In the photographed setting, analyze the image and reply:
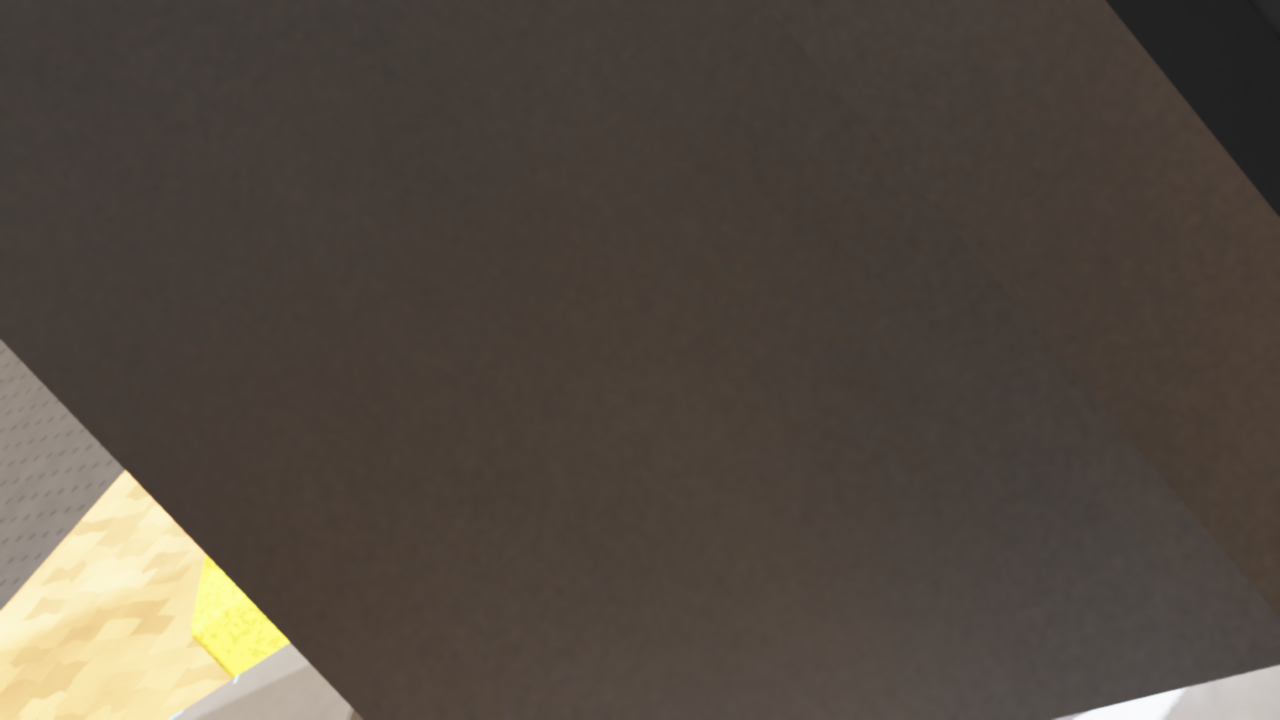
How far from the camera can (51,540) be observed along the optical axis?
14.361 ft

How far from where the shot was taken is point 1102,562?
27.74 inches

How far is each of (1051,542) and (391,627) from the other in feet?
0.579

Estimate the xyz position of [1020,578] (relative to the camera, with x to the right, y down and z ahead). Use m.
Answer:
(0.070, 0.040, 0.719)

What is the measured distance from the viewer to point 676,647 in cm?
78.4

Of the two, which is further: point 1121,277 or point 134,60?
point 134,60

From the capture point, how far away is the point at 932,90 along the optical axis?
1.980 feet

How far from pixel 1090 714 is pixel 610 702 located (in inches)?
6.09

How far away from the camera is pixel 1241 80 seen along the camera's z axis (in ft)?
1.935

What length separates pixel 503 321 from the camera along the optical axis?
0.738 metres

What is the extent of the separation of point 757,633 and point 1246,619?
111 mm

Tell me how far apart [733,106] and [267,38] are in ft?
0.317

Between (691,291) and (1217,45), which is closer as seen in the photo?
(1217,45)

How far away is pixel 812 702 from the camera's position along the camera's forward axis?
0.776m

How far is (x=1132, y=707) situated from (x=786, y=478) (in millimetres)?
203

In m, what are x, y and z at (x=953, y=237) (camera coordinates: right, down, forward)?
(0.053, -0.021, 0.664)

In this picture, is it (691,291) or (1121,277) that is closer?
(1121,277)

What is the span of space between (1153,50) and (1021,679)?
0.193 m

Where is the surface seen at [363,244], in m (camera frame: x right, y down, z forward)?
(-0.052, -0.022, 0.742)

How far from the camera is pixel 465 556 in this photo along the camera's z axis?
0.797m

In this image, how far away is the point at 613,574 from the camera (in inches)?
30.60
